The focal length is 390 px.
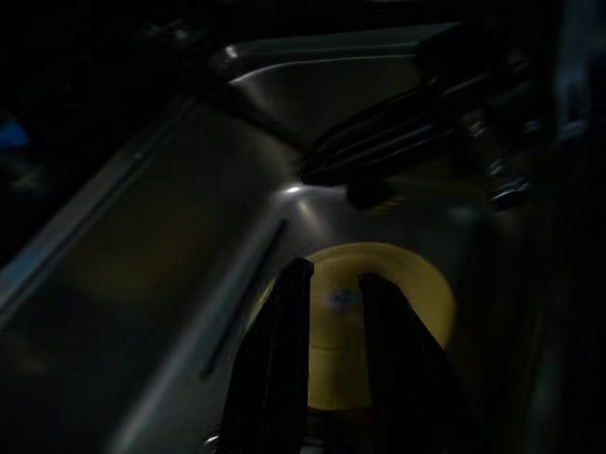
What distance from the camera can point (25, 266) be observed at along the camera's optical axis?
1.000ft

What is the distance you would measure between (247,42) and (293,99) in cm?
8.7

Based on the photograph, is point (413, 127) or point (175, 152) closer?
point (413, 127)

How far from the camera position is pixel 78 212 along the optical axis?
33.1 centimetres

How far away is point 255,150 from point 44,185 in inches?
8.50

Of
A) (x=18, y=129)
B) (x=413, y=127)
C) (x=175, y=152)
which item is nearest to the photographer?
(x=413, y=127)

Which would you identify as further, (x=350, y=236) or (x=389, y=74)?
(x=350, y=236)

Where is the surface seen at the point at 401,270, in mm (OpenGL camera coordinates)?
(96, -47, -382)

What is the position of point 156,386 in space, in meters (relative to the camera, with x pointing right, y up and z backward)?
(-0.156, -0.171, -0.400)

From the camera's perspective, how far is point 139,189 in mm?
364

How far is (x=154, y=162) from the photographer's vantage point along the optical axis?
0.374m

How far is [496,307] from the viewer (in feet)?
1.128

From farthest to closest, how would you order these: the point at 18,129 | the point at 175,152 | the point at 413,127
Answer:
1. the point at 175,152
2. the point at 18,129
3. the point at 413,127

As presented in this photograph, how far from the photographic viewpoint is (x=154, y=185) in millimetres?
375

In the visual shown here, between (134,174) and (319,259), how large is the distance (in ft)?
0.683

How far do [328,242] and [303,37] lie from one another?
0.235m

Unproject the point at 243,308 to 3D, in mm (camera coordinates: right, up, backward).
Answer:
(-72, -100, -449)

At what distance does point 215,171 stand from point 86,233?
0.149 m

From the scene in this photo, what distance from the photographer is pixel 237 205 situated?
46.8cm

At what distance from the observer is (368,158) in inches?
7.26

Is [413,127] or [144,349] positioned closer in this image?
[413,127]

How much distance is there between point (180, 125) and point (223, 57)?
109 millimetres

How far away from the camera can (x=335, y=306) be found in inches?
14.77
